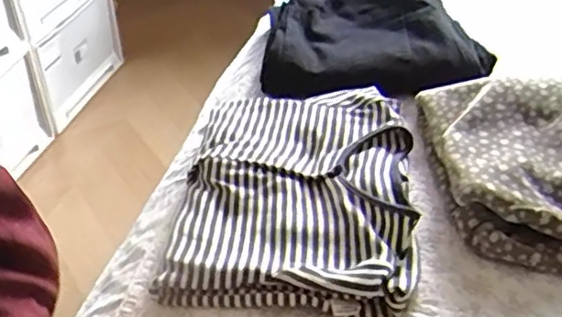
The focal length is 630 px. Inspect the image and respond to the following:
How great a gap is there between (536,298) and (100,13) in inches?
66.34

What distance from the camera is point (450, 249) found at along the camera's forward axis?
0.56 metres

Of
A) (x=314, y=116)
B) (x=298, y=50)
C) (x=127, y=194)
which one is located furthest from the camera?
(x=127, y=194)

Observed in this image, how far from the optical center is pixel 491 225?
1.814 feet

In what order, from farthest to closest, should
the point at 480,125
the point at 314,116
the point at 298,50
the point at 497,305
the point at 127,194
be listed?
1. the point at 127,194
2. the point at 298,50
3. the point at 314,116
4. the point at 480,125
5. the point at 497,305

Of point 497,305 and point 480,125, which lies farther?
point 480,125

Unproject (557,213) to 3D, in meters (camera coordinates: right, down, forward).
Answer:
(0.229, 0.046, 0.532)

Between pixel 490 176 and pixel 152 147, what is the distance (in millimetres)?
1234

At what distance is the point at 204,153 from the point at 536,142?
317 millimetres

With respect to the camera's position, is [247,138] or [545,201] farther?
[247,138]

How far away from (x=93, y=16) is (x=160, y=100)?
0.32 metres

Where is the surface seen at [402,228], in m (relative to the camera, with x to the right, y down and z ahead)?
(0.100, 0.058, 0.527)

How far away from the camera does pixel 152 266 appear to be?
0.56 m

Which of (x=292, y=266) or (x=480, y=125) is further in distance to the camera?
(x=480, y=125)

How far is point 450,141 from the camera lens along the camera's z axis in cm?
60.6

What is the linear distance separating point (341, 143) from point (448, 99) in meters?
0.13

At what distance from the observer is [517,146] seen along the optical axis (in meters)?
0.59

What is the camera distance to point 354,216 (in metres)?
0.54

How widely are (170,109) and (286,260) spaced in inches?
53.18

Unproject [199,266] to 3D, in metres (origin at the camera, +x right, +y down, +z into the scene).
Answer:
(-0.068, 0.089, 0.519)

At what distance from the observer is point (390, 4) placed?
862 millimetres

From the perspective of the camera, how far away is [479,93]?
66.2cm

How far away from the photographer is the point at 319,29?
0.84 meters
